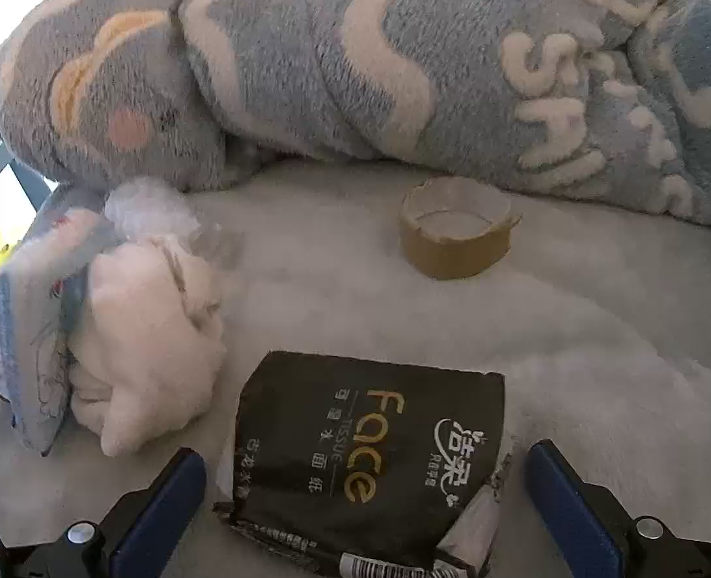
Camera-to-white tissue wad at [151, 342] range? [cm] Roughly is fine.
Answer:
9 cm
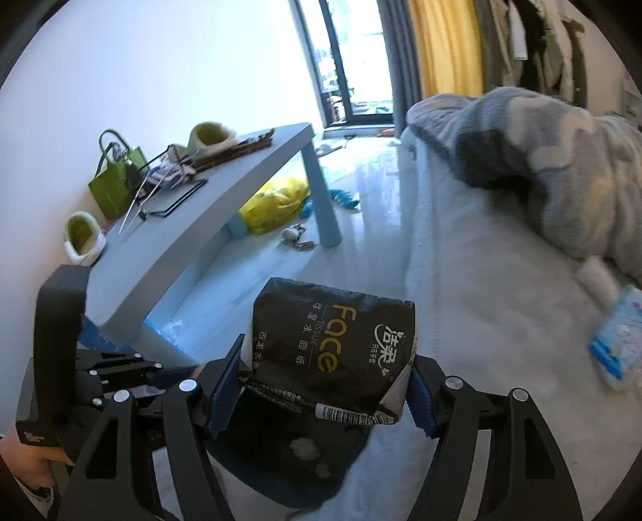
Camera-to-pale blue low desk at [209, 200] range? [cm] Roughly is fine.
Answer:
37 cm
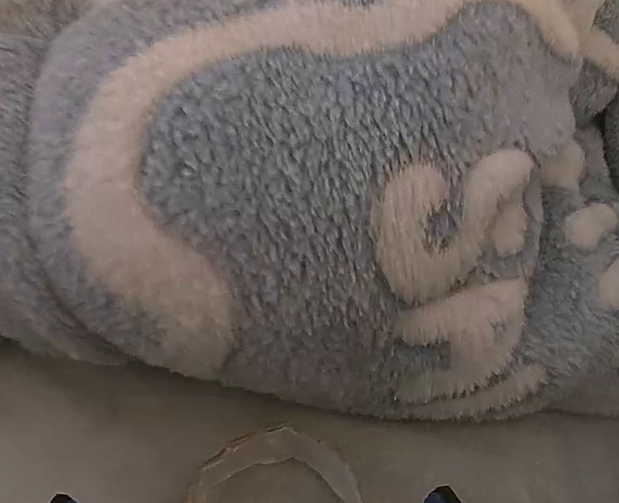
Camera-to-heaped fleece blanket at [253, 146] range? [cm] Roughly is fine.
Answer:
10 cm
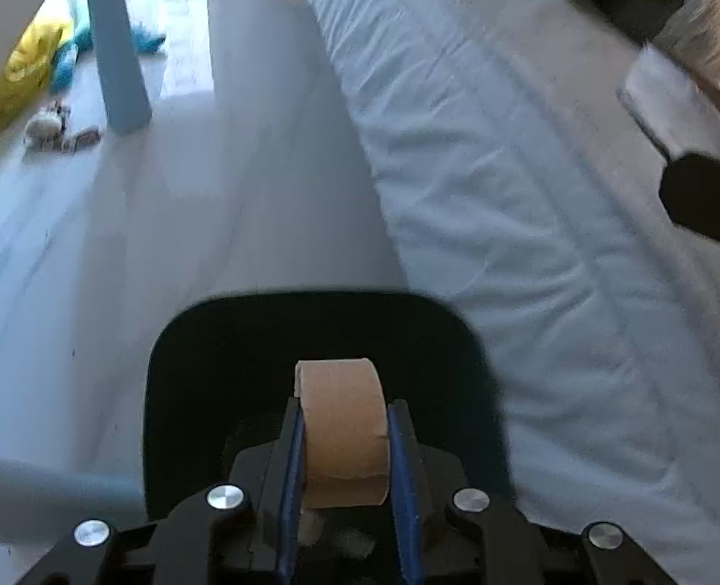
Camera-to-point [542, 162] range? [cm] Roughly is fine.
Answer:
24 cm
